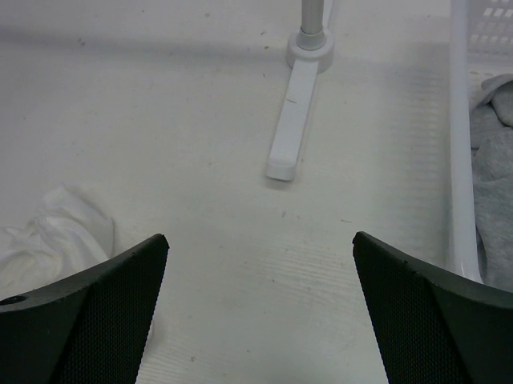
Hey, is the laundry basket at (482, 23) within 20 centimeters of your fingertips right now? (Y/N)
N
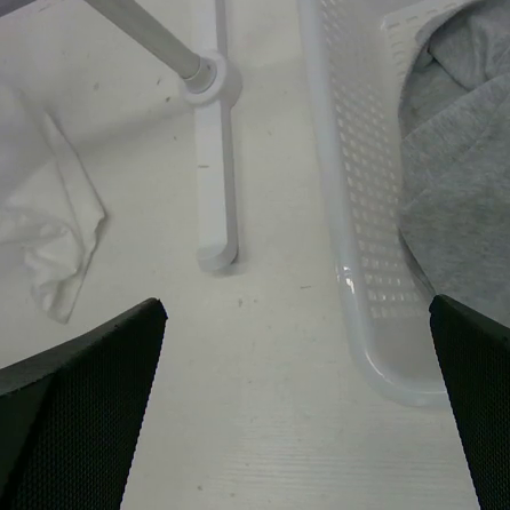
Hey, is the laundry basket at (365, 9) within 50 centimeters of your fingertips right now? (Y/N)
Y
